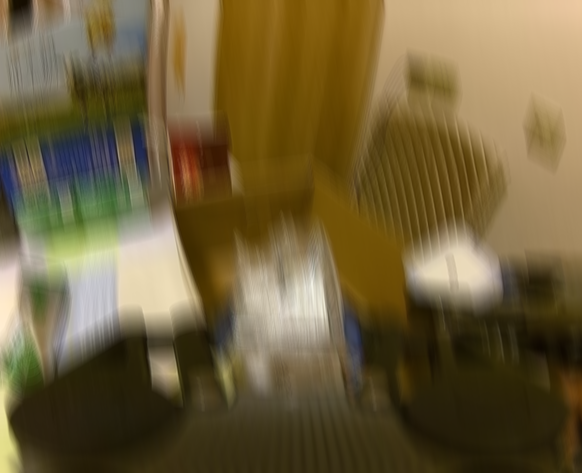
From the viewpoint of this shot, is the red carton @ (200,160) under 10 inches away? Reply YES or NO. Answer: NO
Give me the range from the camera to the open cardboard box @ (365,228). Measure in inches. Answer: Approx. 13.1 inches
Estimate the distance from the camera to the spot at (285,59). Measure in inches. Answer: Approx. 24.2 inches
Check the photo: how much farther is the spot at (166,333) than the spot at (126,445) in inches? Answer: Approx. 2.1 inches
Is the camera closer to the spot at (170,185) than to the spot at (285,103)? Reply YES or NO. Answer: YES
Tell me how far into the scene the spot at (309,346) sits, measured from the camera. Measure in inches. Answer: Approx. 5.1 inches
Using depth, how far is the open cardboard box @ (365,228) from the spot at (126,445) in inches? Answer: Approx. 12.7 inches
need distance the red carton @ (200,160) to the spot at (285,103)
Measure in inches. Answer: Approx. 14.4 inches
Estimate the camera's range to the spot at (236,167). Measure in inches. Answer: Approx. 28.8 inches
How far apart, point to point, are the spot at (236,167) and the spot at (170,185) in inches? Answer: Approx. 8.1 inches
